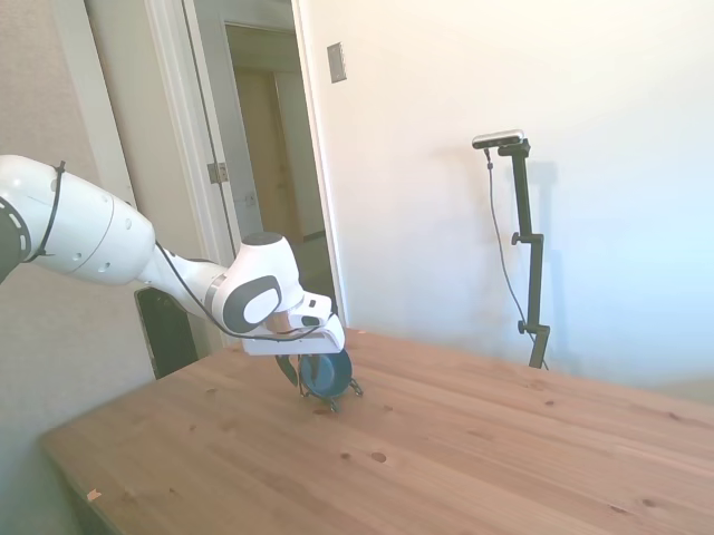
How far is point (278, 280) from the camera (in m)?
0.736
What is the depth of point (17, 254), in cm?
39.5
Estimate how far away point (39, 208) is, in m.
0.439
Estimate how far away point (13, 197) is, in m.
0.424
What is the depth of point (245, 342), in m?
0.852
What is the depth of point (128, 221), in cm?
51.7
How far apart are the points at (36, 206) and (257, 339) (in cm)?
47.2
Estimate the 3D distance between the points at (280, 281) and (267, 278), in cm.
3.6
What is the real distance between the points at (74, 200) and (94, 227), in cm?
3.4
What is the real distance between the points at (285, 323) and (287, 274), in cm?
9.6
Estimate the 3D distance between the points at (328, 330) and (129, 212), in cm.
39.6
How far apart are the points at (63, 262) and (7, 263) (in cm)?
9.8
